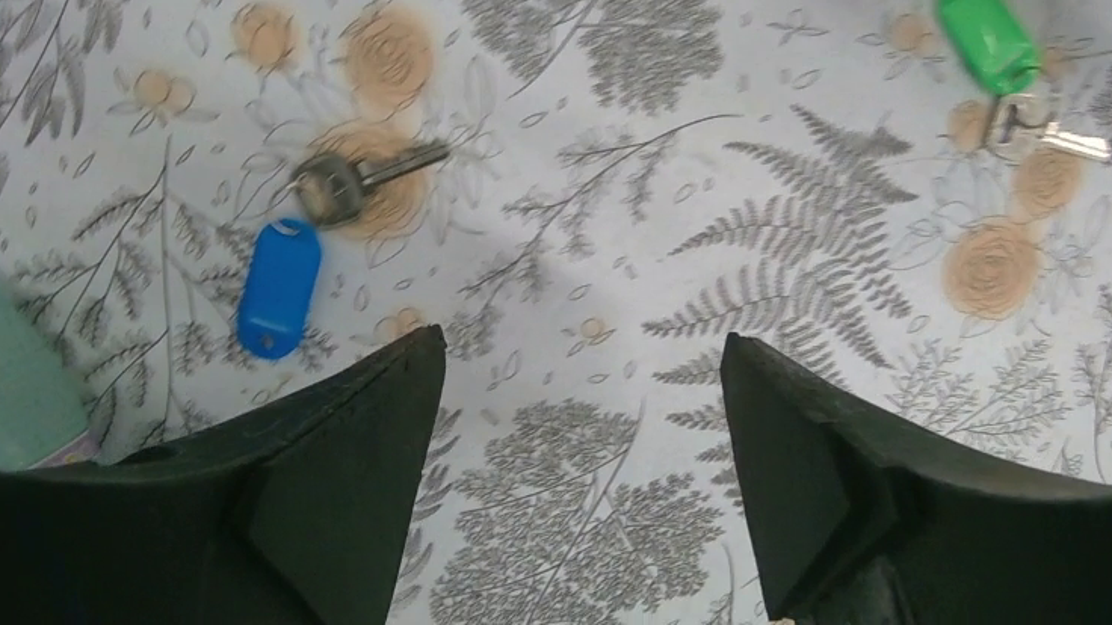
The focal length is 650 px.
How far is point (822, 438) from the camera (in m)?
0.088
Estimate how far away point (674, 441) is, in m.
0.249
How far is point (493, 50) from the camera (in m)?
0.216
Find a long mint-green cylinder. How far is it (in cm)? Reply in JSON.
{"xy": [12, 394], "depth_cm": 18.4}
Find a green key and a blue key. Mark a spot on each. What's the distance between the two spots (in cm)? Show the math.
Green key: at (996, 47), depth ≈ 23.4 cm
Blue key: at (275, 301), depth ≈ 21.5 cm
Offset in the image plane ≈ 26.8 cm
Depth offset = 23.4 - 21.5 = 1.9 cm
Distance = √(offset in the image plane² + depth offset²) = √(26.8² + 1.9²) = 26.9 cm
